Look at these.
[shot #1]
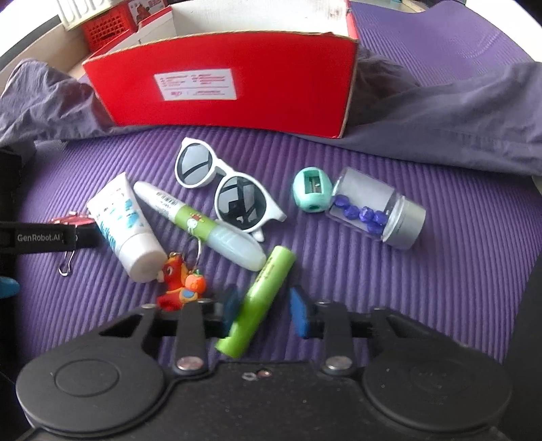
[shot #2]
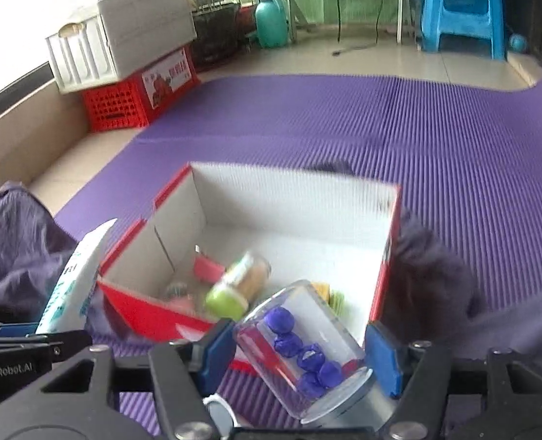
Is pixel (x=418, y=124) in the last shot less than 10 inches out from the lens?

no

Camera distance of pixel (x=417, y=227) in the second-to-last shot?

I'd estimate 5.9 inches.

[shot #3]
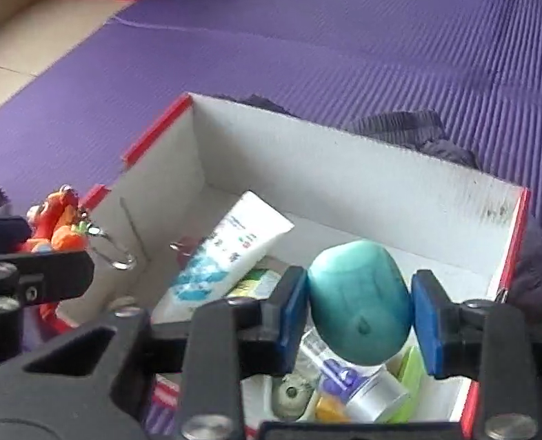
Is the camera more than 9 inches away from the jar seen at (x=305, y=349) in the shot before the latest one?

no

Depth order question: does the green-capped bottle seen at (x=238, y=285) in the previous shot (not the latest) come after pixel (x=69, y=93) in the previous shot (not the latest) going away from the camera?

no

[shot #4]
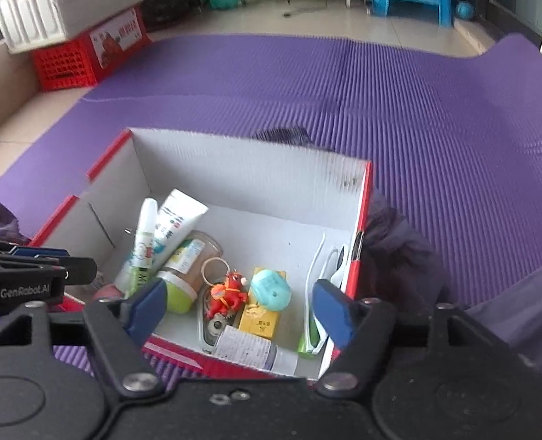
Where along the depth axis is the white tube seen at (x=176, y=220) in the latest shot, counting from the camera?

Roughly 13.3 inches from the viewpoint.

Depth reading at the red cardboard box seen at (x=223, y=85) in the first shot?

Somewhere near 7.7 inches.

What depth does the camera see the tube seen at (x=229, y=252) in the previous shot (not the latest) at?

14.7 inches or so.

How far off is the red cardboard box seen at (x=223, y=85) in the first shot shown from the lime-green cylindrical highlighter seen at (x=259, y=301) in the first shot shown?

It comes to 7.2 inches.

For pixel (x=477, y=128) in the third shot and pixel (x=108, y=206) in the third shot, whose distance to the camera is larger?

Pixel (x=477, y=128) in the third shot, by depth.

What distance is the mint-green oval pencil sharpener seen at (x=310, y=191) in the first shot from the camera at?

Depth: 7.5 inches.

